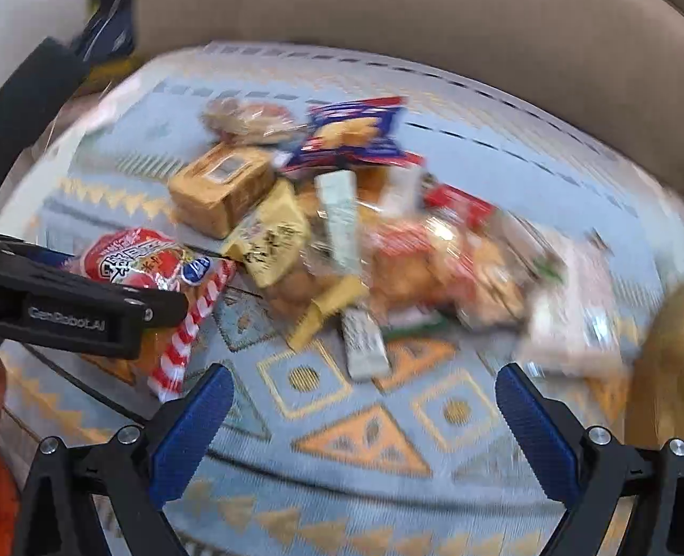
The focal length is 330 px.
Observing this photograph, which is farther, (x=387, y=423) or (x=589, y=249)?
(x=589, y=249)

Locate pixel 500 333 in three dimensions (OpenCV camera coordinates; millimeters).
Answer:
(106, 38, 203)

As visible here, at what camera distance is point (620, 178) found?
33.1cm

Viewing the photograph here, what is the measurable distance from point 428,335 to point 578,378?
0.12m

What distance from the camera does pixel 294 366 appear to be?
18.6 centimetres

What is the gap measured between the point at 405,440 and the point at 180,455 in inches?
5.21

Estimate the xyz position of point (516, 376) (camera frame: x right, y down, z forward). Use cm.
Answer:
(5.5, 3.1, 9.1)

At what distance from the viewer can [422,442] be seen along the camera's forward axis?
0.548 feet

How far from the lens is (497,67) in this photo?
36.2 cm

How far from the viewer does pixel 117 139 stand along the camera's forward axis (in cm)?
27.8

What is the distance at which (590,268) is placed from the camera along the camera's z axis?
206mm

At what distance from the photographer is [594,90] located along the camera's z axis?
1.073 ft

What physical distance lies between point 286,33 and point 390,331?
461mm

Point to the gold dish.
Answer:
(682, 393)

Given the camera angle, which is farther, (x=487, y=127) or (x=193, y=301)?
(x=487, y=127)

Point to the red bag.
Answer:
[144,260]

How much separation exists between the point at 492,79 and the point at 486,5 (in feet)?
0.38

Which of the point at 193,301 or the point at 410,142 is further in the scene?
the point at 410,142

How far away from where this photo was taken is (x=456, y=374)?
0.19 meters
